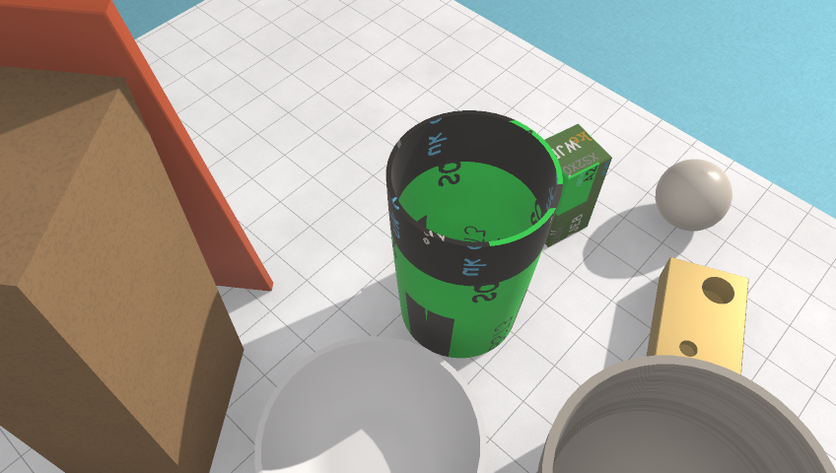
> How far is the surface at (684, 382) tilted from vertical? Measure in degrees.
3°.
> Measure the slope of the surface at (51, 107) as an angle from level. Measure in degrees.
0°.
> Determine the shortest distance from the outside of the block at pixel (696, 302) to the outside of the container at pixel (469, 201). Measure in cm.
7.2 centimetres.
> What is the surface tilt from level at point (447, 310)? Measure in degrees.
87°.
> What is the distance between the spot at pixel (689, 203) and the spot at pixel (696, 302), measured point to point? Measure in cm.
5.9 centimetres.
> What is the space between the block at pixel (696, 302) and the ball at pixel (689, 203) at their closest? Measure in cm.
2.7 centimetres.
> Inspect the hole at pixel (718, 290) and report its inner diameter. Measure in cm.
1.7 centimetres.
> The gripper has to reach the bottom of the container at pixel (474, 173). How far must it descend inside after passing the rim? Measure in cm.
10.9 centimetres.
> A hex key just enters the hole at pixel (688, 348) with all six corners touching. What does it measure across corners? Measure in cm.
0.9 centimetres.
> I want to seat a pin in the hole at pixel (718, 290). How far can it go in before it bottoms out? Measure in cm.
1.5 centimetres.
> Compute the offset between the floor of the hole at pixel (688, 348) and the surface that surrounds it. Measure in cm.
0.5 centimetres.
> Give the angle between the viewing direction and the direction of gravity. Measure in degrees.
35°.
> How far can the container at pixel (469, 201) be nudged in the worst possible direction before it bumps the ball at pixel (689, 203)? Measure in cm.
9.9 centimetres.
